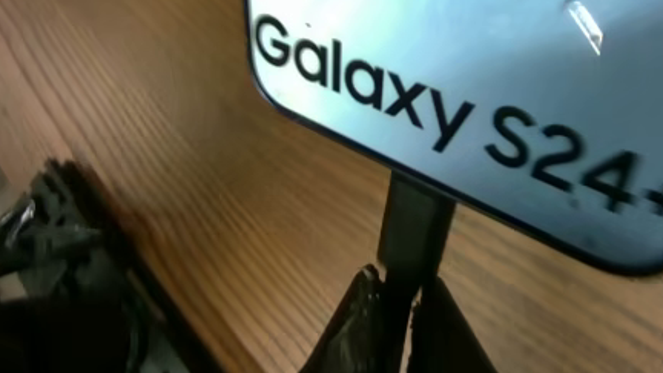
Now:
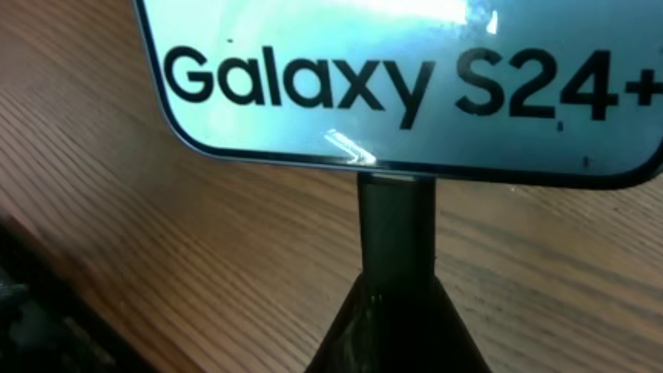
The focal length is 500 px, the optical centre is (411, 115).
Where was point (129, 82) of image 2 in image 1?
[223, 65]
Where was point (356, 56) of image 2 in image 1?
moved
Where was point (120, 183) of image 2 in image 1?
[197, 156]
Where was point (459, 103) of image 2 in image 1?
moved
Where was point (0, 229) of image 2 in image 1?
[79, 177]
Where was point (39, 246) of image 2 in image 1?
[110, 200]
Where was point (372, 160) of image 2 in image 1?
moved
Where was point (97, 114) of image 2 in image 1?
[188, 89]
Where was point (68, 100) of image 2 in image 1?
[163, 71]
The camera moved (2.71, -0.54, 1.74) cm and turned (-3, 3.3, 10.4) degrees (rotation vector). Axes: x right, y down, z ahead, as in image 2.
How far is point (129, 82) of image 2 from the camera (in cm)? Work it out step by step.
In image 1: (223, 65)
Lens distortion: small
With the camera's turn undone = (223, 65) rotated by (3, -3.3, -10.4) degrees = (180, 76)
Shift in x = 180 - 129 = 51 px
Pixels from centre = 180 - 411 = -231 px
Depth = (focal length * move right - pixels from centre * move ahead) / shift = (500 * 2.71 - (-231) * 1.74) / 51 = (1355 - (-401.94)) / 51 = 1756.94 / 51 = 34.4 cm
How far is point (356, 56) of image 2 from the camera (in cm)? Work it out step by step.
In image 1: it moved, so can't triangulate
Depth by eye ≈ 6.5 cm
